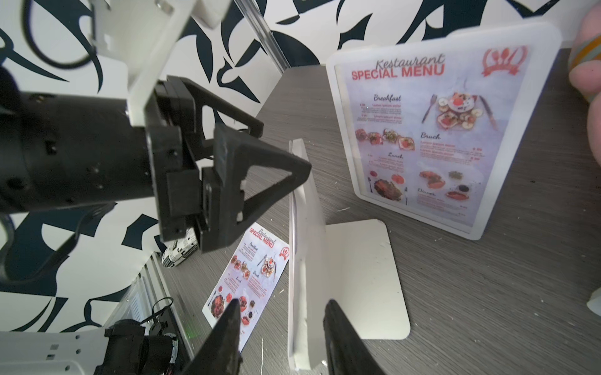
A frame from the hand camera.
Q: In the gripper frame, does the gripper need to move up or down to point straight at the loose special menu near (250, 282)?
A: In the end effector's frame, the vertical direction toward the loose special menu near (250, 282) is down.
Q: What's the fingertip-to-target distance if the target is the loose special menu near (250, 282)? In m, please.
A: The loose special menu near (250, 282) is 0.352 m away.
